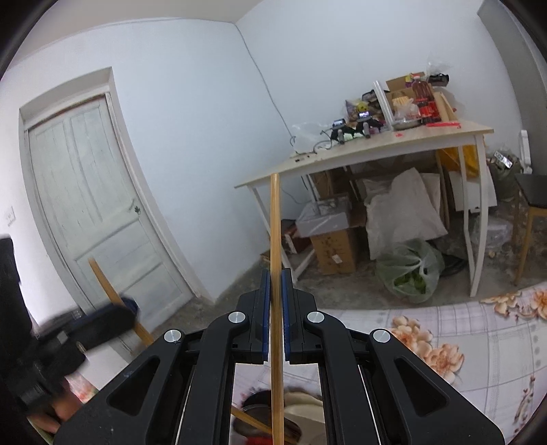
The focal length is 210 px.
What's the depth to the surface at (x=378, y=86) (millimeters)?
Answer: 876 mm
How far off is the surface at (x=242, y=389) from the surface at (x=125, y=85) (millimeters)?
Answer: 1859 mm
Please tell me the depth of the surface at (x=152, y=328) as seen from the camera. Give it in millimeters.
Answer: 1329 mm
